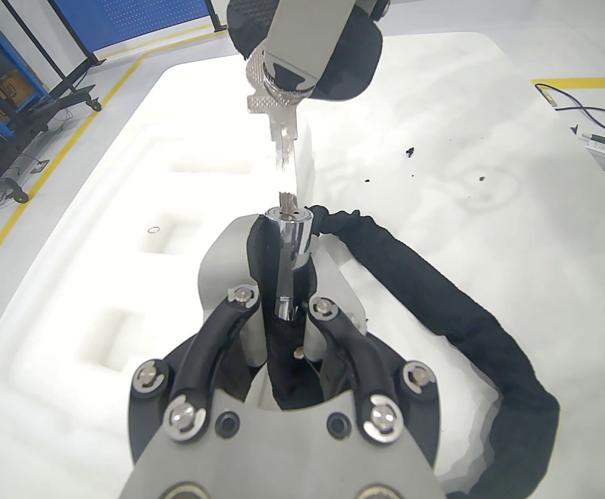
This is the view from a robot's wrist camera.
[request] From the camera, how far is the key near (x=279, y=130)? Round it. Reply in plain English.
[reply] Roughly 0.09 m from the viewpoint.
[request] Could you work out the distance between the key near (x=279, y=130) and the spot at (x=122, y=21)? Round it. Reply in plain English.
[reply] It comes to 3.77 m.
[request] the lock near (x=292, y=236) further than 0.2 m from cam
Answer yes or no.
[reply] No
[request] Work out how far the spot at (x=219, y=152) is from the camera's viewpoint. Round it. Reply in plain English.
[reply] Approximately 0.27 m.
